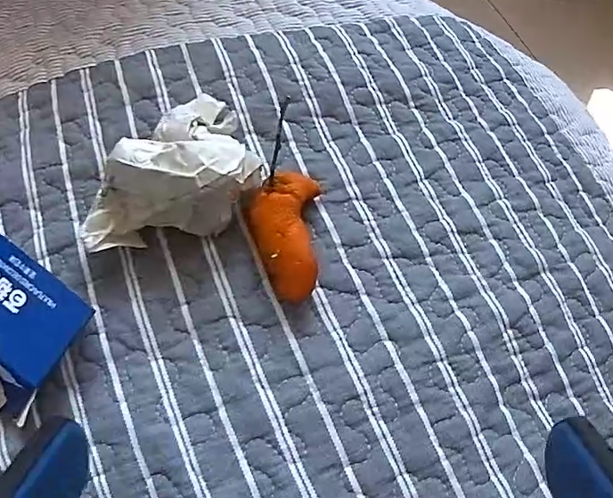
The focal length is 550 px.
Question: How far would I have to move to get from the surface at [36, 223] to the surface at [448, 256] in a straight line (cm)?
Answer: 22.3 centimetres

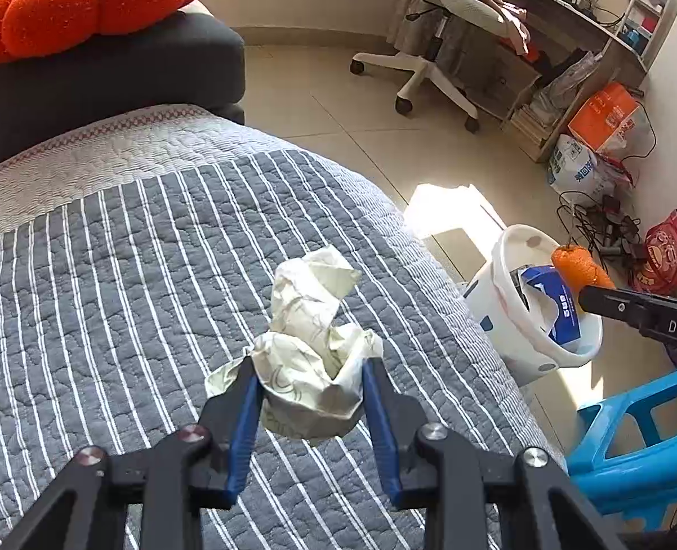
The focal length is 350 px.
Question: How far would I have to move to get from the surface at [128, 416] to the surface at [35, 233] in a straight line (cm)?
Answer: 21.0 centimetres

